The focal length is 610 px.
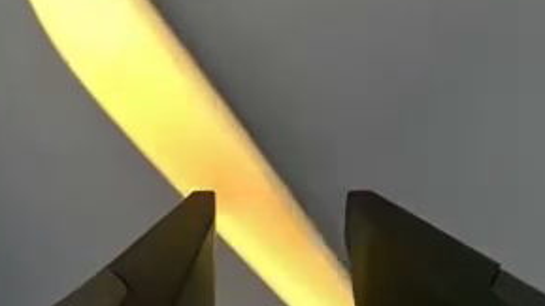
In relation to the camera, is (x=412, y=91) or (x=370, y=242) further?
(x=412, y=91)

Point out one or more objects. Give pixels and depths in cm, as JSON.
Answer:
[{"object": "yellow handle", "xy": [161, 102], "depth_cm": 12.1}]

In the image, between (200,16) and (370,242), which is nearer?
(370,242)

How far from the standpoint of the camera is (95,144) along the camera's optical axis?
0.446 ft

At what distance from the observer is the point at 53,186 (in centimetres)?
14.0

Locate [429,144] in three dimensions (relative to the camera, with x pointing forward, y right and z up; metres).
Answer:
(0.127, 0.031, 0.002)

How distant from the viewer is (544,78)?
0.121m

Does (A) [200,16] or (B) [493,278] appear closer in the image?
(B) [493,278]

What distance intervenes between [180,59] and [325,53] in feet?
0.097

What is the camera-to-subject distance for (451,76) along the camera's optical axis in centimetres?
12.3

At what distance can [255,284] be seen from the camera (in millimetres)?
140

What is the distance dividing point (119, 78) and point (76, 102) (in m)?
0.019

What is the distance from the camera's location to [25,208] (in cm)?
14.2

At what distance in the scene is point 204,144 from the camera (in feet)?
0.402

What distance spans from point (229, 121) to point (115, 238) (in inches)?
1.65

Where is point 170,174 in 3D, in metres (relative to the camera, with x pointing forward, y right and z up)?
(0.125, -0.021, -0.004)

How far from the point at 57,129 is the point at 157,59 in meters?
0.034

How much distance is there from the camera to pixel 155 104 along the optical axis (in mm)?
121
